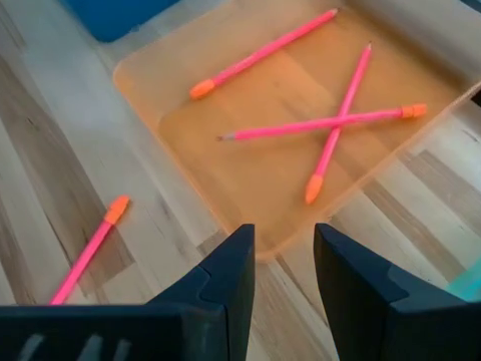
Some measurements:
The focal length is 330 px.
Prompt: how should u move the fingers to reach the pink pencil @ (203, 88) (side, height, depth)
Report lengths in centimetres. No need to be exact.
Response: In gripper coordinates, the offset from the fingertips to the pink pencil @ (203, 88) is 6cm to the left, 3cm up and 22cm forward.

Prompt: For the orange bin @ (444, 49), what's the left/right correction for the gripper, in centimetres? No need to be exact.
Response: To line the gripper up with the orange bin @ (444, 49), it needs to move 16cm to the right.

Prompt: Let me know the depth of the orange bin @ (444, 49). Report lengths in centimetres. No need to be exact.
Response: In this image, the depth of the orange bin @ (444, 49) is roughly 29cm.

